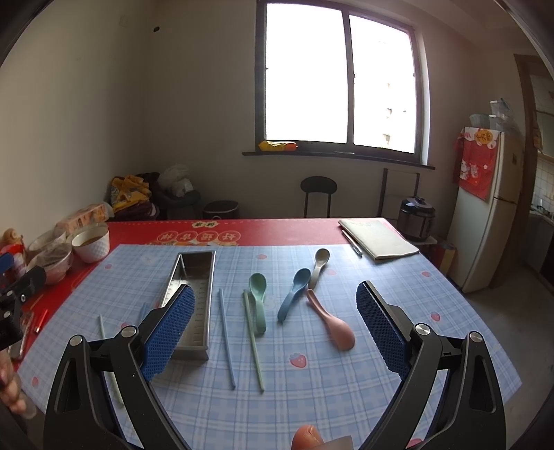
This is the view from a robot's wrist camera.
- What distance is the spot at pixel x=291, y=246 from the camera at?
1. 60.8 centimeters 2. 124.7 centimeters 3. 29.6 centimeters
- 1.
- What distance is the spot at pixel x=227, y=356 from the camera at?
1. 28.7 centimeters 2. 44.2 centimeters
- 1.
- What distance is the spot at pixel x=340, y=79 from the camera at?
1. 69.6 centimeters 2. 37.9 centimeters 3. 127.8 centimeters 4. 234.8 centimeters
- 3.
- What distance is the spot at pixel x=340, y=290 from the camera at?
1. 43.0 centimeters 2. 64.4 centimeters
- 1.
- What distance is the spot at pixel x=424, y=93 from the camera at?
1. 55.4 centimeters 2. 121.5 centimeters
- 2.
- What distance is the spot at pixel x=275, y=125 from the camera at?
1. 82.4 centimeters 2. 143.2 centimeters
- 2.
